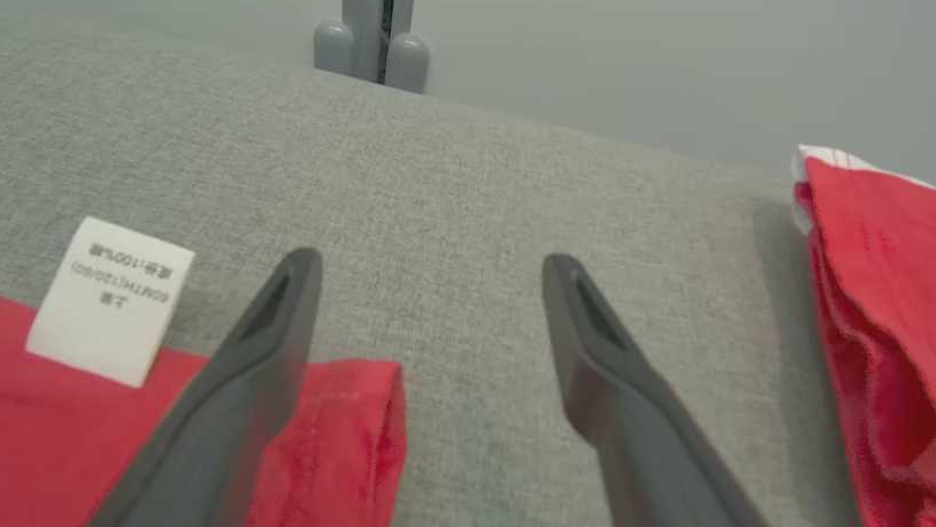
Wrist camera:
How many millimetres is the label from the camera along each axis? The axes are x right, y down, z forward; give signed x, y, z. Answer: [-70, 16, 118]
